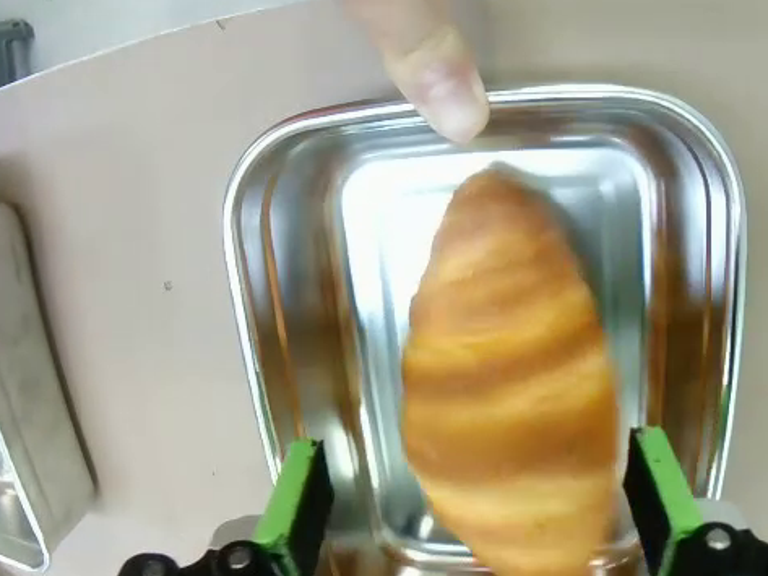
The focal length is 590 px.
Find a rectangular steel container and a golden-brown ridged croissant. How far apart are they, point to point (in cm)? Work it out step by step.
Rectangular steel container: pixel (690, 184), depth ≈ 14.5 cm
Golden-brown ridged croissant: pixel (509, 398), depth ≈ 14.7 cm
Difference across the image ≈ 7.4 cm
Depth difference = 14.7 - 14.5 = 0.2 cm
Distance = √(difference across the image² + depth difference²) = √(7.4² + 0.2²) = 7.4 cm
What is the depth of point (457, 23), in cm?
16.5
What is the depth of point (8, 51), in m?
1.047
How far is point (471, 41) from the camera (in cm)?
16.5
